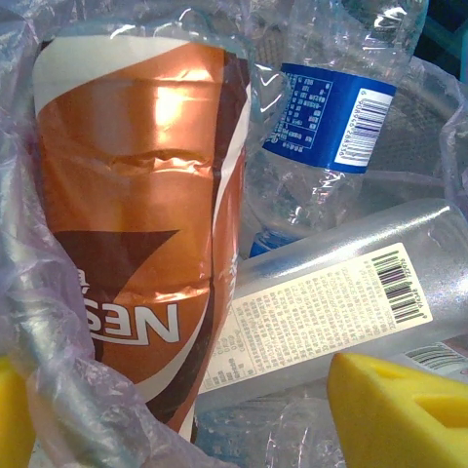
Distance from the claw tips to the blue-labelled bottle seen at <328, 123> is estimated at 13.1 centimetres.
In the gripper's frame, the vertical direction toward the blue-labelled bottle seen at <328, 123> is up.
